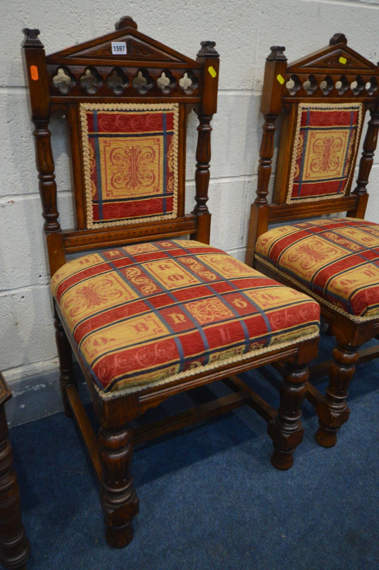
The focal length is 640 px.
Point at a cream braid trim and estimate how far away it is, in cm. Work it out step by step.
Location: (205, 367)
Edges: (101, 396), (318, 334)
Size in pixels = √((318 - 101)² + (396 - 334)²) = 226 px
True size ≈ 43.5 cm
Distance from the camera = focal length · true size / size in pixels = 640 · 43.5 / 226 = 123.2 cm
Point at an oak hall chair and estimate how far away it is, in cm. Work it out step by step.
Location: (142, 260)
Edges: (102, 36), (130, 539)
Size in pixels = √((130 - 102)² + (539 - 36)²) = 504 px
True size ≈ 108.0 cm
Distance from the camera = focal length · true size / size in pixels = 640 · 108.0 / 504 = 137.1 cm
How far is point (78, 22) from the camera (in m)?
1.36
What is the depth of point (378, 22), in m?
1.75
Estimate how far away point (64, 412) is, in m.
1.71
